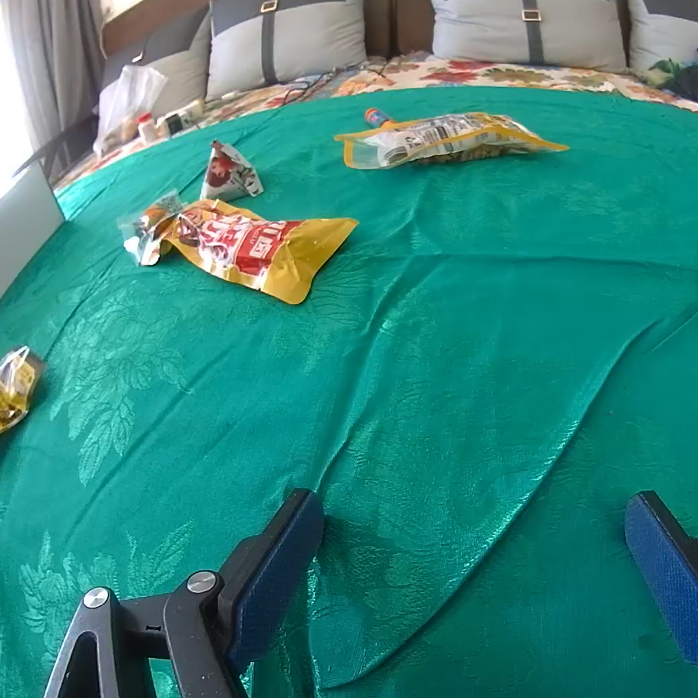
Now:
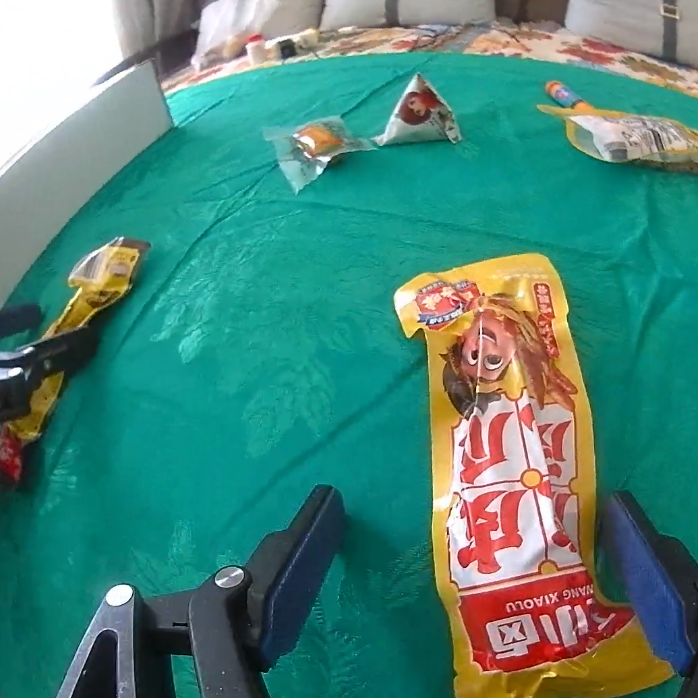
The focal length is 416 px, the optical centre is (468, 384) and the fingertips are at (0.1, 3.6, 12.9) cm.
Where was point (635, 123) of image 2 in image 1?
[423, 126]
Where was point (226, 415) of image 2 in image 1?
[71, 453]
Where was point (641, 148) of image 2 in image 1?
[424, 147]
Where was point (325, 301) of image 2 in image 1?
[137, 352]
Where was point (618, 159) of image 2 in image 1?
[395, 164]
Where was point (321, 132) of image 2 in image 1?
[158, 209]
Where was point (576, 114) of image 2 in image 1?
[375, 133]
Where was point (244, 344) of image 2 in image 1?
[85, 397]
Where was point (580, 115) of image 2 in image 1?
[377, 134]
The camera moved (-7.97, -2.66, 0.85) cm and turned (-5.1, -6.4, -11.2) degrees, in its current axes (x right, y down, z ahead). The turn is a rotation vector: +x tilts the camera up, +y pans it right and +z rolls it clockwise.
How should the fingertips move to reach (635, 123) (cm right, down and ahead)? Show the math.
In image 1: (423, 126)
Lens distortion: too large to triangulate
Estimated depth ≈ 22.4 cm
Right of the camera ≈ 11.3 cm
Down from the camera ≈ -17.6 cm
From the fingertips = (right, down, depth) - fingertips = (11.3, -17.6, 22.4) - (0.1, 3.6, 12.9) = (11.2, -21.2, 9.5) cm
Would closing now pinch that exact spot? no
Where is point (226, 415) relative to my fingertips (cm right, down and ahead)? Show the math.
In image 1: (71, 453)
Lens distortion: too large to triangulate
Estimated depth ≈ 13.6 cm
Right of the camera ≈ -9.0 cm
Down from the camera ≈ 1.2 cm
From the fingertips = (right, down, depth) - fingertips = (-9.0, 1.2, 13.6) - (0.1, 3.6, 12.9) = (-9.1, -2.4, 0.7) cm
Would closing now pinch that exact spot? no
